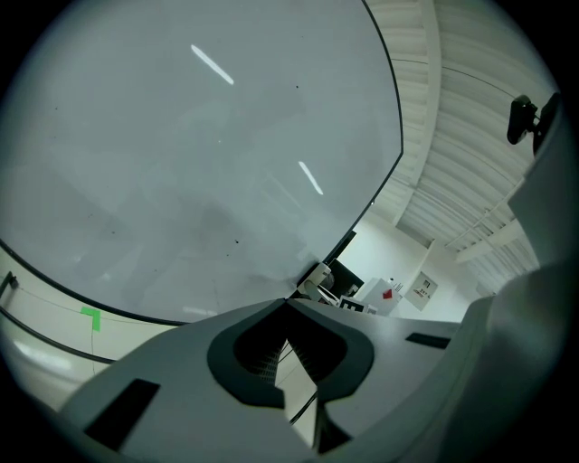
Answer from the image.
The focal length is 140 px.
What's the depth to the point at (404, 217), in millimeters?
~2440 millimeters.
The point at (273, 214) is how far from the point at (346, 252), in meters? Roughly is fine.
~2.90 meters.
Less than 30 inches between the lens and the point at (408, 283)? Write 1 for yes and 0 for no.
0
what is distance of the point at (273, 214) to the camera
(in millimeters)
~243 millimeters.
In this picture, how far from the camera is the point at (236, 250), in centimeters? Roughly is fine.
~24 centimeters.
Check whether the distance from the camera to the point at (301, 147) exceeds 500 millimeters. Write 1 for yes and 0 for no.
0
